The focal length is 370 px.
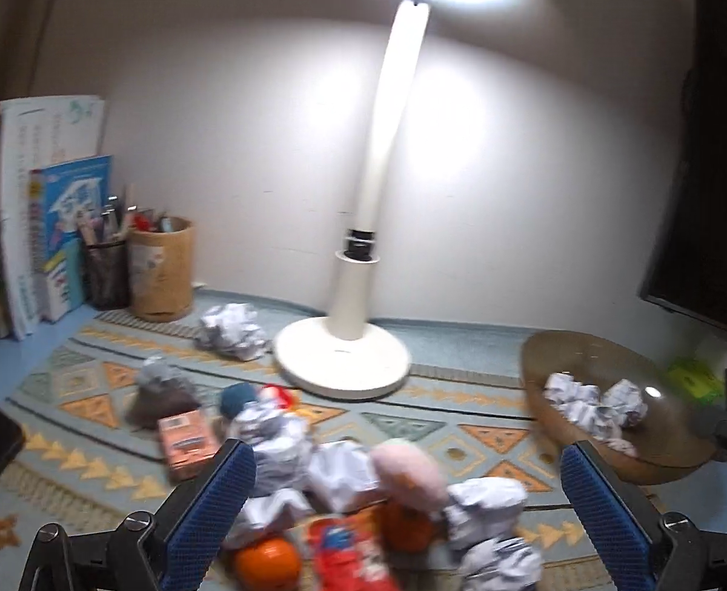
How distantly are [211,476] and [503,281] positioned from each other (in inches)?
18.83

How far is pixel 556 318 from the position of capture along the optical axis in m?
0.509

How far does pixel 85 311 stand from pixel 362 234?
0.411 metres

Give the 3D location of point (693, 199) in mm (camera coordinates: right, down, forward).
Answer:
(407, -139, 322)

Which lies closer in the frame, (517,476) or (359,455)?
(359,455)

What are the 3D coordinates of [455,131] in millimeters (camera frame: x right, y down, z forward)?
(111, -210, 430)

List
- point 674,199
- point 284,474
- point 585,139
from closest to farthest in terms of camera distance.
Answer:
point 284,474 < point 674,199 < point 585,139

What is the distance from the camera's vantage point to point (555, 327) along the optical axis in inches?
20.24

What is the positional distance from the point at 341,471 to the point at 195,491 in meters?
0.196

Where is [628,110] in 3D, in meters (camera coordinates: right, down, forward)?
(0.367, -0.284, 0.388)

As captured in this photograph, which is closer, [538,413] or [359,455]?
[359,455]

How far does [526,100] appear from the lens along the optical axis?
15.96 inches

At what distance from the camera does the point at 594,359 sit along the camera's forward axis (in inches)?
17.32

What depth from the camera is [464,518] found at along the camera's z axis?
0.207 meters

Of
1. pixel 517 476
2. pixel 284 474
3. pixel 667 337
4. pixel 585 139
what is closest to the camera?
pixel 284 474

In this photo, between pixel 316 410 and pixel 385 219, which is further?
pixel 385 219

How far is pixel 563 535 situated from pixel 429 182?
418mm

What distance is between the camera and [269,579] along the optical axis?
0.519ft

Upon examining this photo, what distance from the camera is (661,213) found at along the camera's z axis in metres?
0.434

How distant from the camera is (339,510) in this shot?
0.783ft

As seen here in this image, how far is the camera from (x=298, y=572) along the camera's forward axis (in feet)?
0.551

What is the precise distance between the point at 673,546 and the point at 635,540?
0.40 inches

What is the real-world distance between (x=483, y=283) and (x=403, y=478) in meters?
0.366
